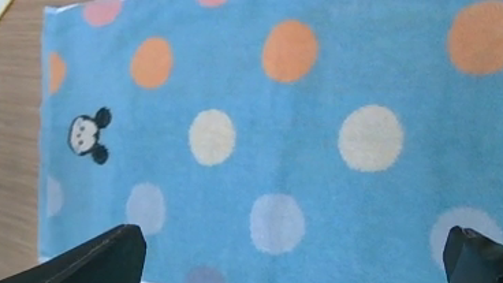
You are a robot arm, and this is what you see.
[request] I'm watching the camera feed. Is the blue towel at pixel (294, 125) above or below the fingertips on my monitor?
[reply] Above
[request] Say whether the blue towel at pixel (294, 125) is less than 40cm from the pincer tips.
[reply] Yes
